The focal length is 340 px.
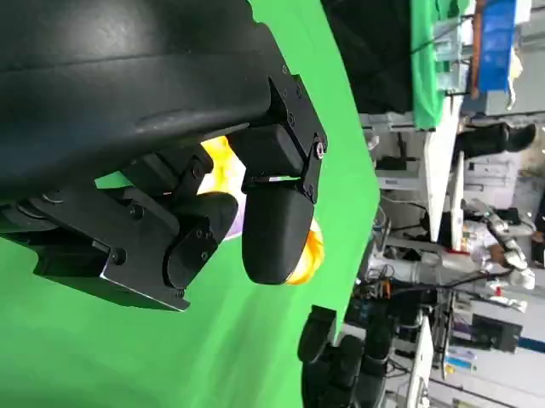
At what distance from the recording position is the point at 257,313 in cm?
41.6

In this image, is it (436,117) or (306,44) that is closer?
(306,44)

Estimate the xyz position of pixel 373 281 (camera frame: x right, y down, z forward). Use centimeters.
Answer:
(78.1, 62.5, 272.2)

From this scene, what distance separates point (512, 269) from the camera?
2216mm

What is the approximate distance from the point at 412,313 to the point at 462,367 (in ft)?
2.80

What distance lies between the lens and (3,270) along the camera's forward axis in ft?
0.64

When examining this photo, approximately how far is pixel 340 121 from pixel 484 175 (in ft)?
14.86

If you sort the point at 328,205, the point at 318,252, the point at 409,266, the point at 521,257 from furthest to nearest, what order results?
1. the point at 409,266
2. the point at 521,257
3. the point at 328,205
4. the point at 318,252

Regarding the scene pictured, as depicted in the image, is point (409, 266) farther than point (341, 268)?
Yes

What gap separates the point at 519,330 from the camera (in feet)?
8.81

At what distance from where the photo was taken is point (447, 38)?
0.82 meters

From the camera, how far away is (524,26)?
1.23 metres

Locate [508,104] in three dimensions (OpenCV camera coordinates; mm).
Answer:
(693, -305, 992)

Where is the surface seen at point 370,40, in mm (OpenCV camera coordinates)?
(240, -429, 861)

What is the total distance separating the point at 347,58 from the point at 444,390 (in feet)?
10.54

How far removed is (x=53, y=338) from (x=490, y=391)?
3.63 meters

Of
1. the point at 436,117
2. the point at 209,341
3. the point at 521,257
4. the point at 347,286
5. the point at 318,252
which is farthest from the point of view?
the point at 521,257

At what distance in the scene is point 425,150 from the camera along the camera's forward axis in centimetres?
115.0

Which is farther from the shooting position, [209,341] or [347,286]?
[347,286]

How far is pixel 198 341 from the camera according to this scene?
0.33 metres

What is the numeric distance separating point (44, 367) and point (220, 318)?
0.558 ft

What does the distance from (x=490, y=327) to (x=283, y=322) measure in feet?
9.94

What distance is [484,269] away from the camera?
2389 millimetres
